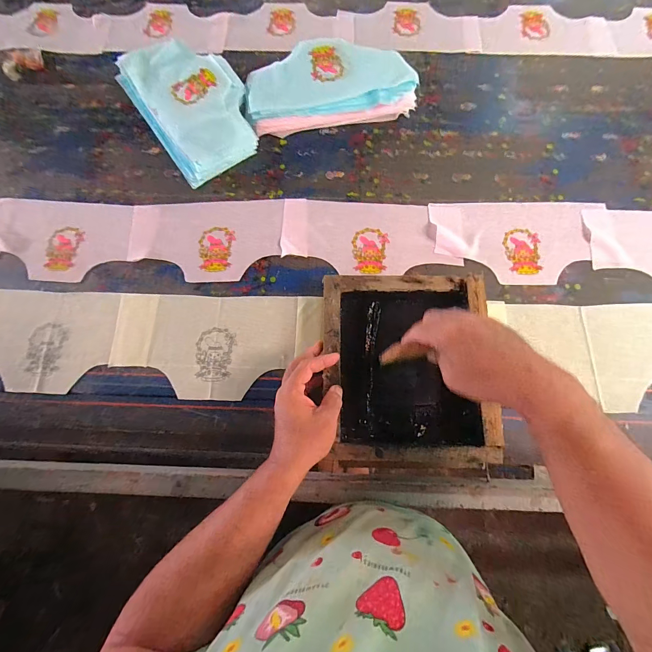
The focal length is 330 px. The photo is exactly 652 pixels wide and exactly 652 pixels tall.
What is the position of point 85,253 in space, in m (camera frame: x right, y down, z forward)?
(-0.415, -0.125, 0.562)

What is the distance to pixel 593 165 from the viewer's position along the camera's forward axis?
23.19 inches

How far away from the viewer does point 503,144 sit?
60.8 cm

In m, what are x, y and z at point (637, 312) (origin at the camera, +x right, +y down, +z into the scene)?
(0.489, -0.021, 0.511)

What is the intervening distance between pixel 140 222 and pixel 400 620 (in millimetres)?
658

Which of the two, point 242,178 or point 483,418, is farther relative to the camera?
point 242,178

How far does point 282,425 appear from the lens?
39.9cm

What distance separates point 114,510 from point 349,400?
144.0cm

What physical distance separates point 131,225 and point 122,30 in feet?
1.547

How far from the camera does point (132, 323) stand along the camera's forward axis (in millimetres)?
527

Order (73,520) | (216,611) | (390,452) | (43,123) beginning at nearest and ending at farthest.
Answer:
1. (216,611)
2. (390,452)
3. (43,123)
4. (73,520)

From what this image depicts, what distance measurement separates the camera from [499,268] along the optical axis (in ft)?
1.766

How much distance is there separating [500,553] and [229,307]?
55.02 inches

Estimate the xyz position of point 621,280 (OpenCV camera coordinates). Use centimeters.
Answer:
(48.4, -7.4, 53.3)

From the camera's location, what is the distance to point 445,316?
14.62 inches

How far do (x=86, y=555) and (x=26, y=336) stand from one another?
131.9 cm

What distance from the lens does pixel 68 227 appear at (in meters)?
0.576

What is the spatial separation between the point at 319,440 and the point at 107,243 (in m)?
0.495

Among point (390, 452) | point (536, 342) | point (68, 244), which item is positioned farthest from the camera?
point (68, 244)

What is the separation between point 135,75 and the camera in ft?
1.988

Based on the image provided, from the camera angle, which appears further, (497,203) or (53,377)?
(497,203)

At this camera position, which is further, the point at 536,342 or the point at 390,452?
the point at 536,342

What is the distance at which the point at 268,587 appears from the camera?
331mm
